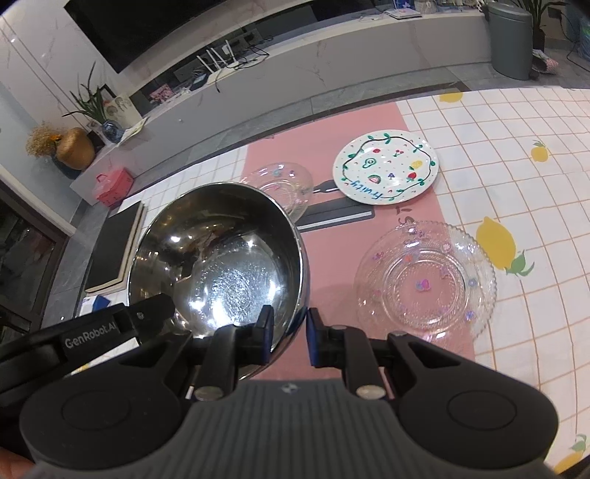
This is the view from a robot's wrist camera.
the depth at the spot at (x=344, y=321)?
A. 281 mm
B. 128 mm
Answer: A
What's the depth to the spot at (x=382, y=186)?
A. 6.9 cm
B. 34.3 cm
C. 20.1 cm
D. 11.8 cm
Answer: B
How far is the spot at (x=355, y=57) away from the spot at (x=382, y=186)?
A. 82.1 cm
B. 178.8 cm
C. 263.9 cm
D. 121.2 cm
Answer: D
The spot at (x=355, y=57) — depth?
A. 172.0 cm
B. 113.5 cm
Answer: B
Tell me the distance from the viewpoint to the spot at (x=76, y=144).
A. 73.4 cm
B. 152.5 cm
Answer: B
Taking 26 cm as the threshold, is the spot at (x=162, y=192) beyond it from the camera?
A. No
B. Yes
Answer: B
